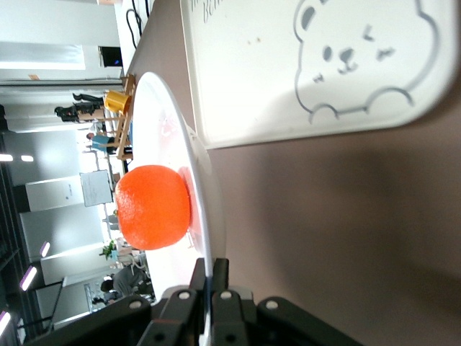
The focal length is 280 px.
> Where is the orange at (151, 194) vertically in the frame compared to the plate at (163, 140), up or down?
down
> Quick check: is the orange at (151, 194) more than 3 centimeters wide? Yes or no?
yes
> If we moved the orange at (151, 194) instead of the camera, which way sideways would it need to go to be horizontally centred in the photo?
right
